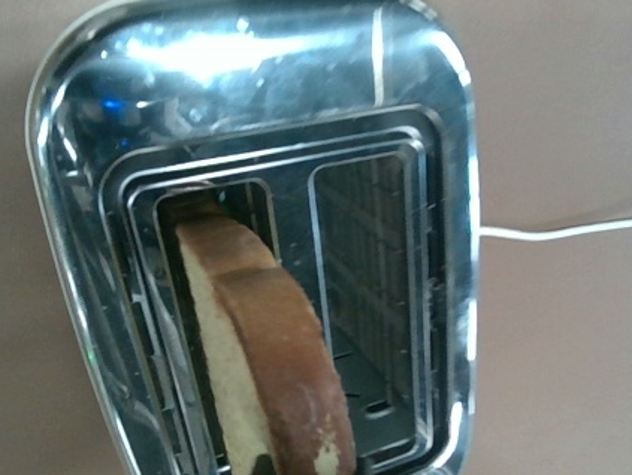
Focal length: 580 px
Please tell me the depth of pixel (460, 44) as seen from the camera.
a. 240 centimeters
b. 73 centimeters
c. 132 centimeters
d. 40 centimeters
d
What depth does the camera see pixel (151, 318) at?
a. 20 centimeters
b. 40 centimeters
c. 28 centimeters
a
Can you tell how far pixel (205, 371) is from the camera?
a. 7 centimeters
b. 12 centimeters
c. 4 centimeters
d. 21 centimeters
d
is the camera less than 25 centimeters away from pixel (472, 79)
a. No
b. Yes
a
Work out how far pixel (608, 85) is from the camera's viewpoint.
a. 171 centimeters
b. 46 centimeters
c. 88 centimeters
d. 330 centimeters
b
